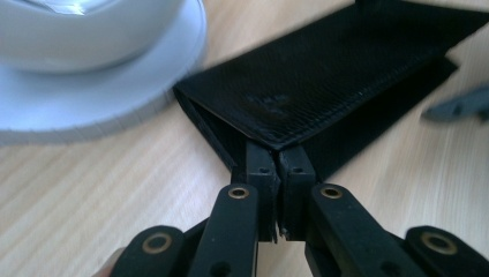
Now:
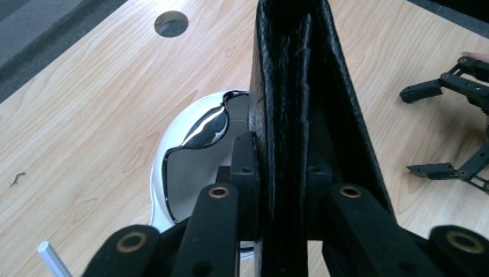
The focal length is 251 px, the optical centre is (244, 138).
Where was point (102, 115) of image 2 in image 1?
out of view
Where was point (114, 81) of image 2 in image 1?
out of view
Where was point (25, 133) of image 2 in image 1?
out of view
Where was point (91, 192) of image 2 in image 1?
out of view
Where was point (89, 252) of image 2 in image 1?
out of view
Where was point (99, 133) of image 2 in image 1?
out of view
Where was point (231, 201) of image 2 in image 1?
on the gripper
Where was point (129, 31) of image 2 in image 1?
out of view
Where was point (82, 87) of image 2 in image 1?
out of view
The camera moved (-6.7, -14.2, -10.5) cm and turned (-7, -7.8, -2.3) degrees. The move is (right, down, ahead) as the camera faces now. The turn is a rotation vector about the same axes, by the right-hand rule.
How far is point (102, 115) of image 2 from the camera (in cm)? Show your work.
In image 1: out of view, so can't triangulate
Estimated depth ≈ 30.9 cm
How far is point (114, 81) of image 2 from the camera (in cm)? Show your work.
In image 1: out of view, so can't triangulate
Estimated depth ≈ 32.6 cm
